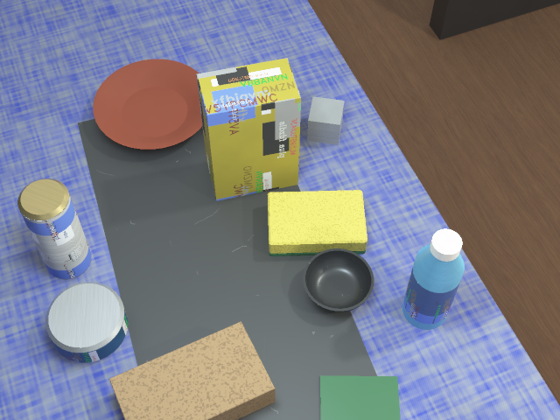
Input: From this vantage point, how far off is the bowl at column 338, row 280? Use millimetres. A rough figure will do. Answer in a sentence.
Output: The range from the camera to the bowl at column 338, row 280 is 952mm.
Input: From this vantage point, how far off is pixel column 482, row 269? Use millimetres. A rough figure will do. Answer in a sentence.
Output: The range from the camera to pixel column 482, row 269 is 1755mm.
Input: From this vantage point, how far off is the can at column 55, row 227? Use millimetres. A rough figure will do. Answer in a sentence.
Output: The range from the camera to the can at column 55, row 227 is 865mm.
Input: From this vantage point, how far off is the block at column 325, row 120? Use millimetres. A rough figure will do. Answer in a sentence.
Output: The range from the camera to the block at column 325, row 120 is 1037mm.
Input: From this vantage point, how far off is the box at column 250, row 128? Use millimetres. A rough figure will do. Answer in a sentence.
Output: The range from the camera to the box at column 250, row 128 is 916mm.
